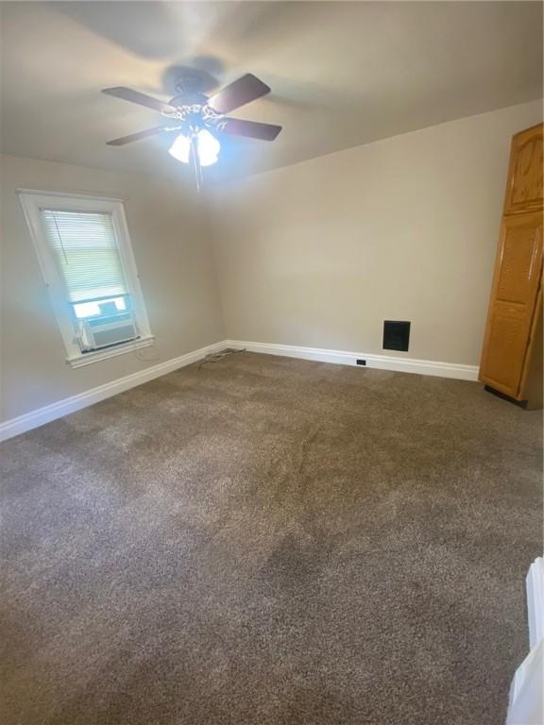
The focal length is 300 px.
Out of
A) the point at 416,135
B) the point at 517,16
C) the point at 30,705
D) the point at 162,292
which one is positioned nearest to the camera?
the point at 30,705

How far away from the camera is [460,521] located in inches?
61.3

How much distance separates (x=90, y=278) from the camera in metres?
3.20

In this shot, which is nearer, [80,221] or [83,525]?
[83,525]

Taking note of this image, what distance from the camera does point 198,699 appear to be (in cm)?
100

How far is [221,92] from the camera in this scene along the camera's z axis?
60.7 inches

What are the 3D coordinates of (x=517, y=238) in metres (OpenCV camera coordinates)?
(1.84, -0.93, 2.28)

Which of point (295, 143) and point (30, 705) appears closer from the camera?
point (30, 705)

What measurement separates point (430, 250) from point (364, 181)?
3.12ft

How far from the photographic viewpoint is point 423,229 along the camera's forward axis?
2.87 m

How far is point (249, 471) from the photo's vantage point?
2.05 meters

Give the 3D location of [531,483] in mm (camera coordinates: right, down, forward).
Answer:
(1477, 691, 1732)

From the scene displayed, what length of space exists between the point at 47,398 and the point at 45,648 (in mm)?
2344

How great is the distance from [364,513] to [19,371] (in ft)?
10.2

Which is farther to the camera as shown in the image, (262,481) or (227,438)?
(227,438)

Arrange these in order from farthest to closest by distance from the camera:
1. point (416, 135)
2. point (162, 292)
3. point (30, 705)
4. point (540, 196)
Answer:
1. point (162, 292)
2. point (416, 135)
3. point (540, 196)
4. point (30, 705)

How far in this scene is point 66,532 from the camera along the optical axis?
1.72m

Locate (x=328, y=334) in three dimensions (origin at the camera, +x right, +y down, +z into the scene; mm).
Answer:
(695, -345, 3764)

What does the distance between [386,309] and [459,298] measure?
0.67 meters

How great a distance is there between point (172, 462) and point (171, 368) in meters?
2.00

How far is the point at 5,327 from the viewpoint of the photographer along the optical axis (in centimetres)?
266

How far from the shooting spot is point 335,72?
1733 millimetres

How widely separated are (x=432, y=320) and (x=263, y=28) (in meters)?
2.60
